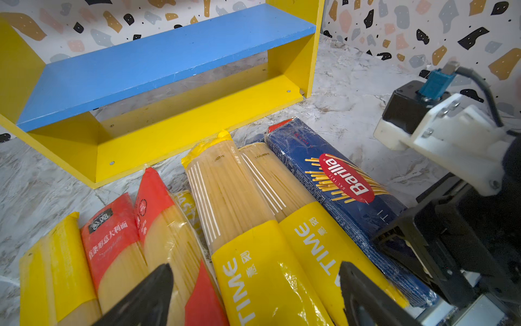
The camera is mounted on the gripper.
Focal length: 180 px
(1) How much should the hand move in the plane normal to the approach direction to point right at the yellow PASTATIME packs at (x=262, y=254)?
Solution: Right by 7 mm; down by 57 mm
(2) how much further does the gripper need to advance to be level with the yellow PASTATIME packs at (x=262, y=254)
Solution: 63 mm
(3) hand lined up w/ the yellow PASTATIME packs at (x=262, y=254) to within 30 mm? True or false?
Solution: False
